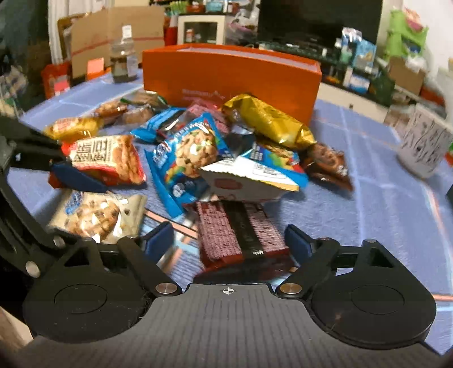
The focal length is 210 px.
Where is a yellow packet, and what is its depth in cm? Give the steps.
Location: (269, 122)
Endpoints: (226, 102), (315, 142)
Apparent size = √((315 - 226)² + (142 - 102)²) = 98 px
Real size ≈ 10.5 cm
Depth = focal length · real size / apparent size = 210 · 10.5 / 98 = 22.5 cm
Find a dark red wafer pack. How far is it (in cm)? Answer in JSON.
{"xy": [236, 233], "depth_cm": 13.1}
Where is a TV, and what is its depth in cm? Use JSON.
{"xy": [318, 22], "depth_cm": 122.9}
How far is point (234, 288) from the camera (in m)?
0.06
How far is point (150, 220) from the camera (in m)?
0.17
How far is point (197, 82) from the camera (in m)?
0.29
